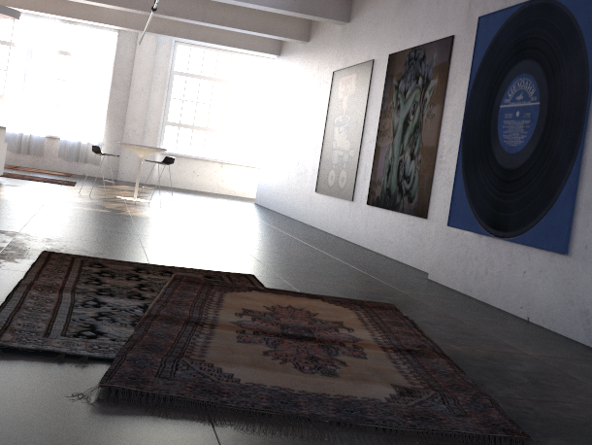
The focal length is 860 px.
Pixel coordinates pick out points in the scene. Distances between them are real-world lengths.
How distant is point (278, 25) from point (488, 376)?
13.2 meters

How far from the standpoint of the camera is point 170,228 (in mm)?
10329

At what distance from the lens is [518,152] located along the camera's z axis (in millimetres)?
7316

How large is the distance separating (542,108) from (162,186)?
1619 centimetres

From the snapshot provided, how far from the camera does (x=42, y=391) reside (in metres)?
3.13

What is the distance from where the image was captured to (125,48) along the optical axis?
852 inches

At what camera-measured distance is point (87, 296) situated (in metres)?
4.97

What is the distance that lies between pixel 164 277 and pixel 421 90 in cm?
532

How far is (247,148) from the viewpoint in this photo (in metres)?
22.8

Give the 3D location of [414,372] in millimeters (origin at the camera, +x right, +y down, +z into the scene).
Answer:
(582, 730, 4222)

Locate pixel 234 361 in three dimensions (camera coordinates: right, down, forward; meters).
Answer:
(-0.27, 0.61, 3.83)

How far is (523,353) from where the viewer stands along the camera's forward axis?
5.34 meters

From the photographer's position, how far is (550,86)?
22.7 ft

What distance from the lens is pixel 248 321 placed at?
194 inches

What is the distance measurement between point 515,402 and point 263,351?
121 centimetres

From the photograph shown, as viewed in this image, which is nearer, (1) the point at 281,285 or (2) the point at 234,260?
(1) the point at 281,285

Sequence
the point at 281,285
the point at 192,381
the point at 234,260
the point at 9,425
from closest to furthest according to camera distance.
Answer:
the point at 9,425, the point at 192,381, the point at 281,285, the point at 234,260

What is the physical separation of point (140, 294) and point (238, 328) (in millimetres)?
989

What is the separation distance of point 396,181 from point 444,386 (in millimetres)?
7059

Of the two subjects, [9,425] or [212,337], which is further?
[212,337]

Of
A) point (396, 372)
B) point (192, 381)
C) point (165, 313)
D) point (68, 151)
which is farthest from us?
point (68, 151)

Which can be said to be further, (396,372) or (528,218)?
(528,218)

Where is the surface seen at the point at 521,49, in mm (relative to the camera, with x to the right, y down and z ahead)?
(1995, -1531, 7491)
